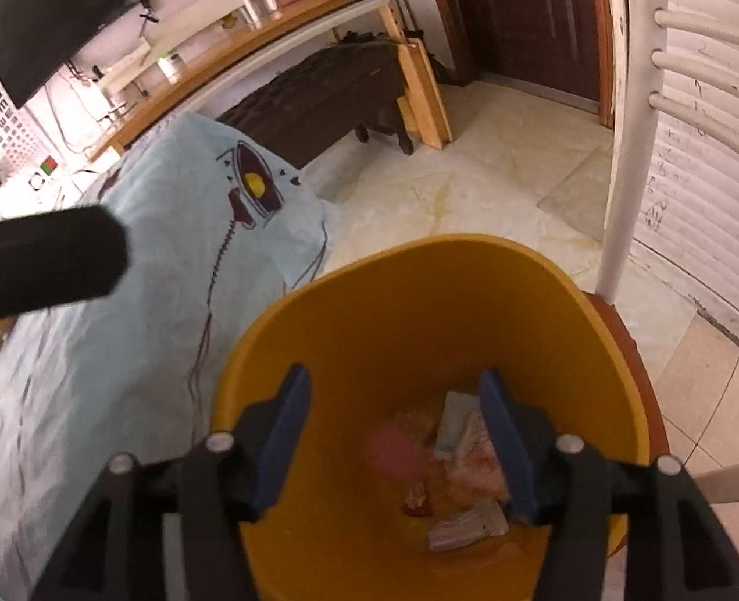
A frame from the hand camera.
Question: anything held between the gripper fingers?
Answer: no, nothing

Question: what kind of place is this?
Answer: a cluttered room indoors with a tiled floor

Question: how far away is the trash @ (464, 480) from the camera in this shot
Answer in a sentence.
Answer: The depth of the trash @ (464, 480) is 30.8 centimetres.

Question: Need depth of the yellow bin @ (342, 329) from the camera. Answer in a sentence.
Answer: Looking through the camera, the yellow bin @ (342, 329) is about 26.2 centimetres away.

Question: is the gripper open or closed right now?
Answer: open

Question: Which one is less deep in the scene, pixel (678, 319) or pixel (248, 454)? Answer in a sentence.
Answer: In the depth comparison of pixel (678, 319) and pixel (248, 454), the closer one is pixel (248, 454).

